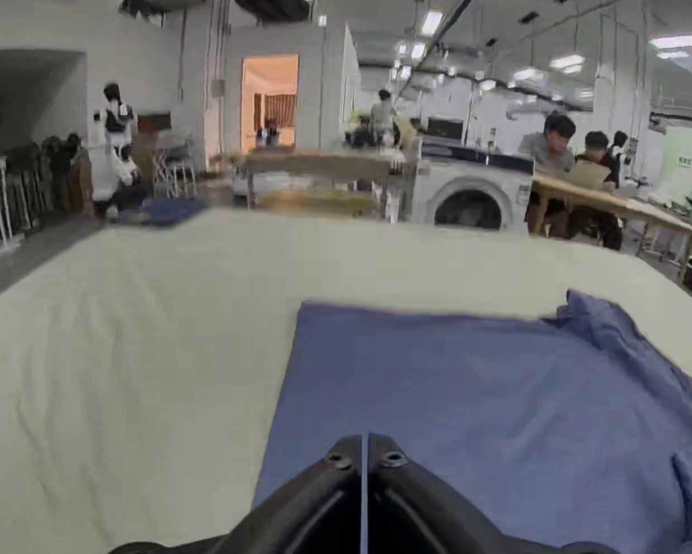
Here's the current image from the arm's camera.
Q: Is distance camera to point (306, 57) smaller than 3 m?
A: No.
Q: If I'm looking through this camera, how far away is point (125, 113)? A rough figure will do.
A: 2.6 m, roughly.
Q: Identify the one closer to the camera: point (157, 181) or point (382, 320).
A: It's point (382, 320).
